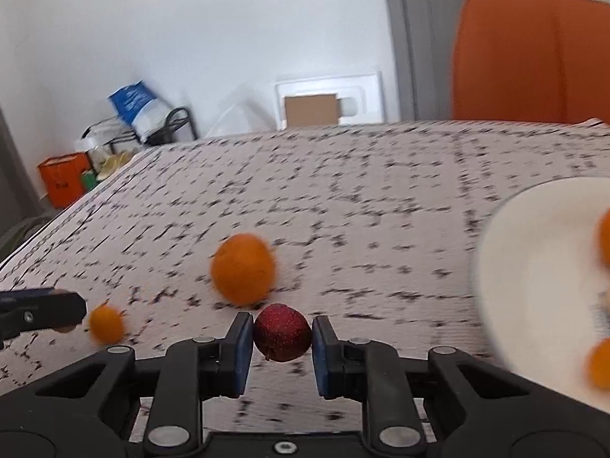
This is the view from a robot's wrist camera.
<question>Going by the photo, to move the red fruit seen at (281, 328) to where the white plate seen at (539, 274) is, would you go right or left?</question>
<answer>Right</answer>
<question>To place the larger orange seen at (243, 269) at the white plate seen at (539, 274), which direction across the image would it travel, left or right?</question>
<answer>Right</answer>
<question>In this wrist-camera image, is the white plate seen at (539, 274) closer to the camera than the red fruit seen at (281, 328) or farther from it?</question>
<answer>Farther</answer>
